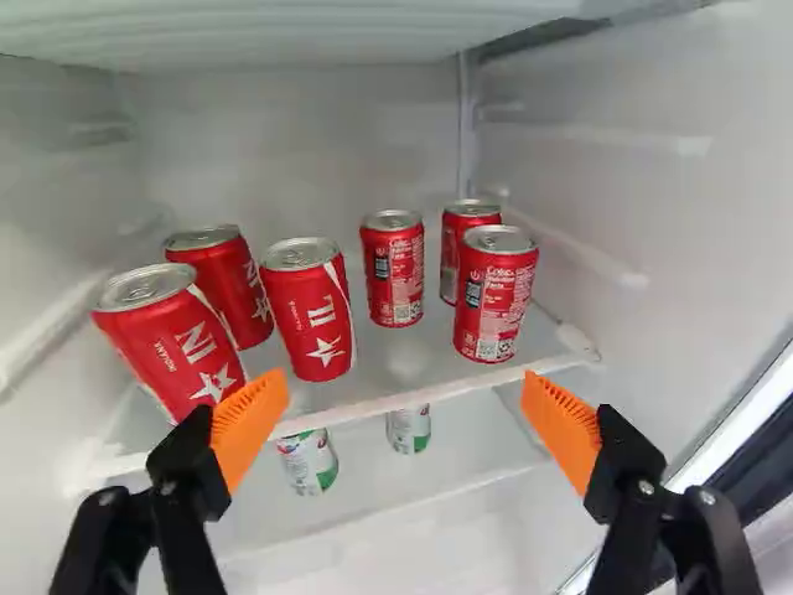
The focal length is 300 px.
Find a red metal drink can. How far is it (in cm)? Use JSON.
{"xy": [499, 257], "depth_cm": 19.8}
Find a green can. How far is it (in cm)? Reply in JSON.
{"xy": [310, 459], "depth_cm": 29.8}
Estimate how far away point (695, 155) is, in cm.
16.3
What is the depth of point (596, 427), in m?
0.122
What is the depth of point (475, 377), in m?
0.241
